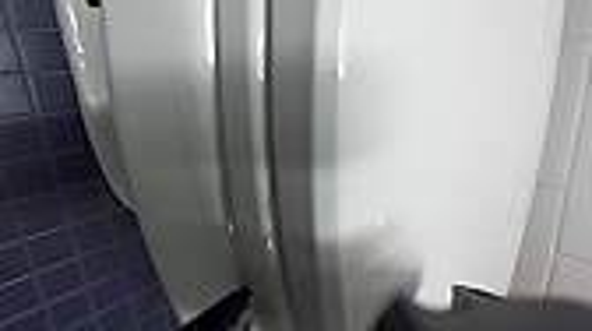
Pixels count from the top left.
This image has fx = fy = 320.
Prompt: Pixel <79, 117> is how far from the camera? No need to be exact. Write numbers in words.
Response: Forty-five centimetres

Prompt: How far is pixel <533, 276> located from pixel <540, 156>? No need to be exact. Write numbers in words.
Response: Fifteen centimetres

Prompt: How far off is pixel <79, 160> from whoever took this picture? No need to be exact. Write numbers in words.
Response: Forty-five centimetres

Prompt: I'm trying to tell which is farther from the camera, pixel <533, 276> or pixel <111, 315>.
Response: Pixel <111, 315>

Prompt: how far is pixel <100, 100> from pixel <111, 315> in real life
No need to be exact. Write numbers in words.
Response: Thirty-four centimetres

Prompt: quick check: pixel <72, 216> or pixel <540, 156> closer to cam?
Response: Pixel <540, 156>

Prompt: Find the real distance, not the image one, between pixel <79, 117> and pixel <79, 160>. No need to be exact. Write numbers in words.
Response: Six centimetres

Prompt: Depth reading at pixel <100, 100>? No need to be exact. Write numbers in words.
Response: Forty-three centimetres

